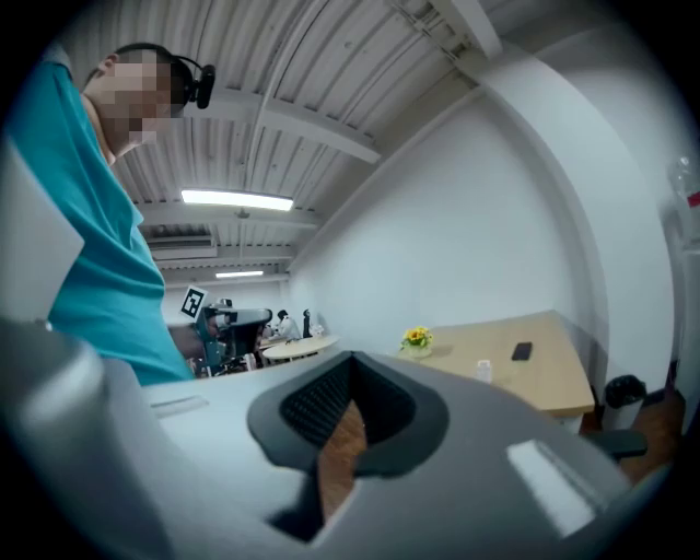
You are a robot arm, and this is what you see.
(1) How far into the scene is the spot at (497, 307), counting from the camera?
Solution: approximately 0.984m
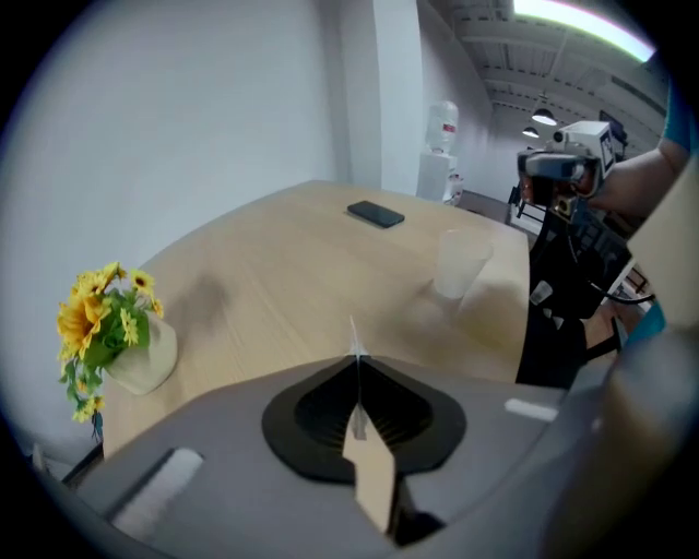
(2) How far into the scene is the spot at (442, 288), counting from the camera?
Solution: approximately 0.215m
